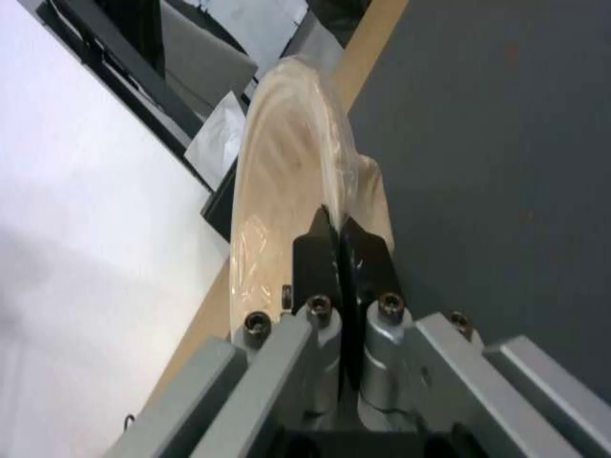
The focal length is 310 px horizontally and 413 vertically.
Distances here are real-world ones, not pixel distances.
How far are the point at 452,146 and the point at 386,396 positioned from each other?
18.4 centimetres

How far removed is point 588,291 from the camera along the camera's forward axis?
122 millimetres

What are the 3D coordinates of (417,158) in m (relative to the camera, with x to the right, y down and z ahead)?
(0.096, -0.046, 0.262)

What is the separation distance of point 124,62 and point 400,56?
62.3cm

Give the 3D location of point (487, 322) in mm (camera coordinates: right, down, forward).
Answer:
(88, 33, 148)

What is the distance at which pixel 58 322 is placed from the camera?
57.5 cm

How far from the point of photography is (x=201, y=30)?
4.918 ft

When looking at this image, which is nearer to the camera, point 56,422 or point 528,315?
point 528,315

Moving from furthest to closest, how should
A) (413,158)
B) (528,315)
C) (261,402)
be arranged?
(413,158), (528,315), (261,402)

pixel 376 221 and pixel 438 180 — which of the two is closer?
pixel 376 221

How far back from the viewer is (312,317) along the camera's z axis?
9.2 cm

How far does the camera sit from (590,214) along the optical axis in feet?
0.439

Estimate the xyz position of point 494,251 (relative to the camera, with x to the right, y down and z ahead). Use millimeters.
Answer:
(101, 8, 163)

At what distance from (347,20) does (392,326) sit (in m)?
1.236

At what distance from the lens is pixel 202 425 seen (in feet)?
0.231

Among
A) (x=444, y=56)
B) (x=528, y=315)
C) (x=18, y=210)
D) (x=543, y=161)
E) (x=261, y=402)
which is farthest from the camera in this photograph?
(x=18, y=210)

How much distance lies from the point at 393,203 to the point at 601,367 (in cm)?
16.2

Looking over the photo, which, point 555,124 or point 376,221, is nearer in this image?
point 376,221

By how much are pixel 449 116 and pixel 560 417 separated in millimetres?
224

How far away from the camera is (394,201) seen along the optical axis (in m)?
0.258

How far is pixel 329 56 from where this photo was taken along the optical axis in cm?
288.7

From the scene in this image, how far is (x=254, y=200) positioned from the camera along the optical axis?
22.1 centimetres

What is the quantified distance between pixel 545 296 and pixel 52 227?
2.351ft
